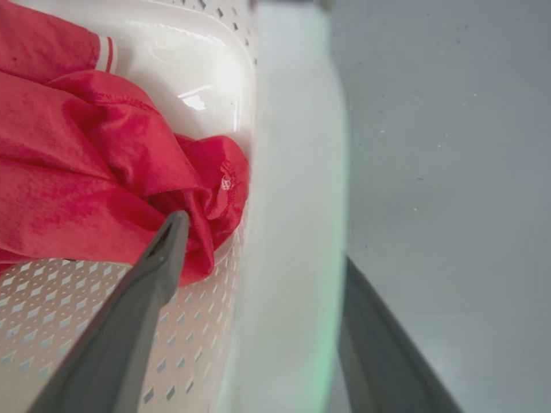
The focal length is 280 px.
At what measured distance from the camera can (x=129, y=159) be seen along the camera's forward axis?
168 mm

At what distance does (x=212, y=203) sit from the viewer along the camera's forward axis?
191 millimetres

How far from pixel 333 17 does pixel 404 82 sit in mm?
60

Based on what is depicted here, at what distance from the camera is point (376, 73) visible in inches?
7.36

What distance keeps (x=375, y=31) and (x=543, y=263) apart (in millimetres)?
197

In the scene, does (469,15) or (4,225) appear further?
(469,15)

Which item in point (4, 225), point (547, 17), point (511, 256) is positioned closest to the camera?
point (4, 225)

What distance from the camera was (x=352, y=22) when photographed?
0.18 meters

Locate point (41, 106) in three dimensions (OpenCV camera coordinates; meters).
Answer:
(-0.126, -0.054, 0.136)

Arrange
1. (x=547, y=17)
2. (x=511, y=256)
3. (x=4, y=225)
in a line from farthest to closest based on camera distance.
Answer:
(x=511, y=256)
(x=547, y=17)
(x=4, y=225)

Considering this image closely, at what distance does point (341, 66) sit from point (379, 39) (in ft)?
0.09

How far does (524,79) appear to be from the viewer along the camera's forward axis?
183 mm

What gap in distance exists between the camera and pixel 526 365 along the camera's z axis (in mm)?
240

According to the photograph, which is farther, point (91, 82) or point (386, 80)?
point (386, 80)

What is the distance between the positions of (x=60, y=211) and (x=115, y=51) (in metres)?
0.12

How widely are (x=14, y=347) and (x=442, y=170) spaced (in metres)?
0.29

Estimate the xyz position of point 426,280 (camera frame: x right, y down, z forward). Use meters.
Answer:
(0.111, 0.055, 0.225)

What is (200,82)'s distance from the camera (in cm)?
20.1

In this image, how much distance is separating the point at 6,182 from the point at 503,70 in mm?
292

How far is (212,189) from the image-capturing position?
189mm

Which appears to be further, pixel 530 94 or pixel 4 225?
pixel 530 94

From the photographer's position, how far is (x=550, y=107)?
18.7 cm

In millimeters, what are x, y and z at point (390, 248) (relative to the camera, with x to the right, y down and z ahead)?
(83, 30, 220)
